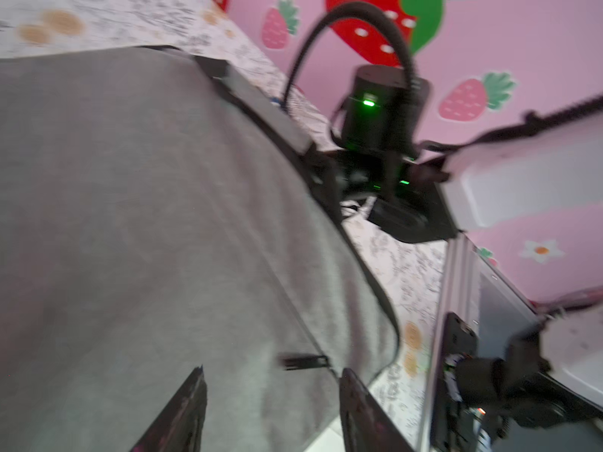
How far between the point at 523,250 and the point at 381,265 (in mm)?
367

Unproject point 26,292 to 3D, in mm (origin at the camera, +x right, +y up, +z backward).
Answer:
(-191, -43, -156)

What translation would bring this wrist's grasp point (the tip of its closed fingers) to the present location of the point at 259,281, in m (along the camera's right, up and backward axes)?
(-0.026, 0.009, -0.111)

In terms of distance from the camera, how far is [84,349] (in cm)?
16.4

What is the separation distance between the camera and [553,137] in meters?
0.181

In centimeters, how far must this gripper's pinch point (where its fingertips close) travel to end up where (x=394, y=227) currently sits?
17.7

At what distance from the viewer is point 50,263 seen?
0.167 m

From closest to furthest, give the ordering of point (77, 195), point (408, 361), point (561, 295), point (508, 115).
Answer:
point (77, 195), point (408, 361), point (508, 115), point (561, 295)

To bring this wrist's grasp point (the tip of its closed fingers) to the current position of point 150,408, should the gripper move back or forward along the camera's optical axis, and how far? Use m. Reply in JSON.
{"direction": "forward", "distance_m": 0.080}

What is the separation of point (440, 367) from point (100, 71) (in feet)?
1.817

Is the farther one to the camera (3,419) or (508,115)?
(508,115)

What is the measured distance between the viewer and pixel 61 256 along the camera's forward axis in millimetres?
172

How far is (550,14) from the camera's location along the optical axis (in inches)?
14.38

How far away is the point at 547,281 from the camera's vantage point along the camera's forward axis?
0.588 m

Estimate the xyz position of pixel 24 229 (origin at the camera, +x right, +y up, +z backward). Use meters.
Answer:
(-0.202, -0.002, -0.165)

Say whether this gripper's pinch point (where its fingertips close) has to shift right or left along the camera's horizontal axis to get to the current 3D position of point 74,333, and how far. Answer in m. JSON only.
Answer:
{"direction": "left", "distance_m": 0.153}

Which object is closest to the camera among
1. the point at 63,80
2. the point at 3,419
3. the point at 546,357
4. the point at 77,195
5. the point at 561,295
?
the point at 3,419

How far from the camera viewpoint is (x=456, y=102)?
456mm

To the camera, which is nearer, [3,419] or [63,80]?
[3,419]

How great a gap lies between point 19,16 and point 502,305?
2.846 feet

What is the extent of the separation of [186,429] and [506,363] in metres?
0.413

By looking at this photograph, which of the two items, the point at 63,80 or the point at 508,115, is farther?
the point at 508,115

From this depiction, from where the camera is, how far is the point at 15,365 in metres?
0.144

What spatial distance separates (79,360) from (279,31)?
0.535 metres

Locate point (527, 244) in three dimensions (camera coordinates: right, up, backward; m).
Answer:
(0.453, -0.036, -0.556)

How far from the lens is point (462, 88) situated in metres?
0.442

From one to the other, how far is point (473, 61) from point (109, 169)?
0.514 m
